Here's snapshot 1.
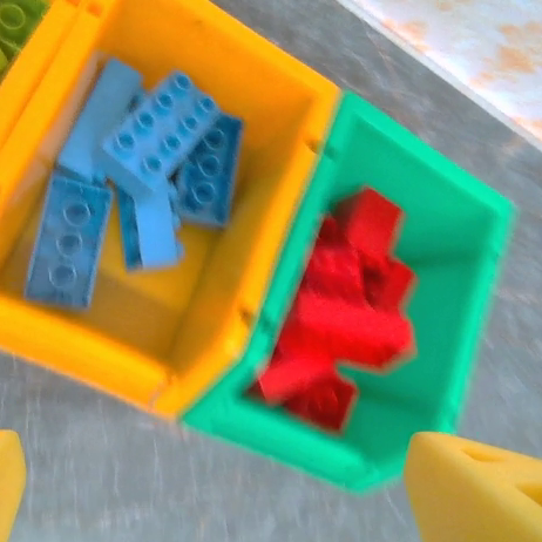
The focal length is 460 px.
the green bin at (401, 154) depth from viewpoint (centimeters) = 23.9
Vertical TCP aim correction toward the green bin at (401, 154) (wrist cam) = up
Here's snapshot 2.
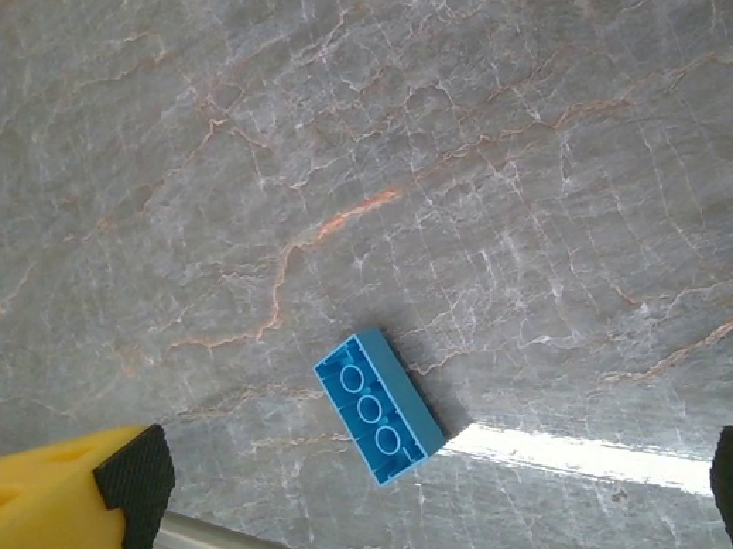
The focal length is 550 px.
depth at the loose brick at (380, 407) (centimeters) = 24.8
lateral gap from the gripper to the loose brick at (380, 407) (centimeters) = left by 2.6
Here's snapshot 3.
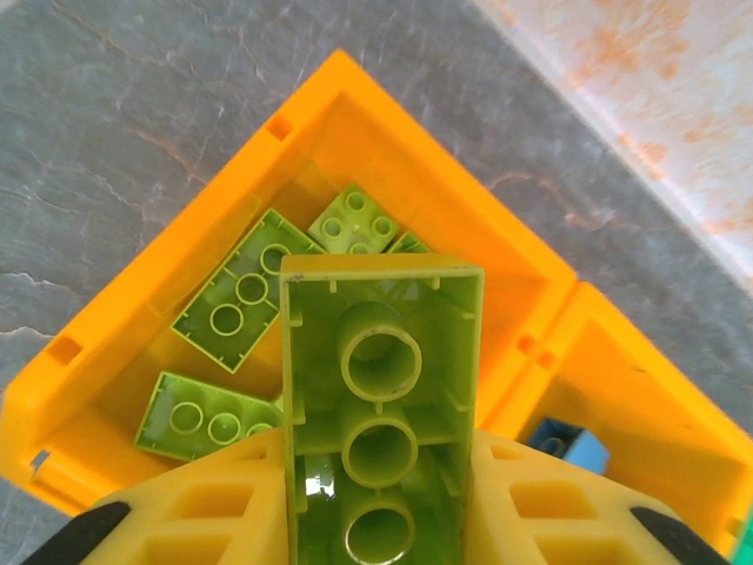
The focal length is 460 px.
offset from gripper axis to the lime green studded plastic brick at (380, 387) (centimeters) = right by 0.1 / up by 2.3
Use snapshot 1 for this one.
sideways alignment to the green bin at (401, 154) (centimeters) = right by 9.7
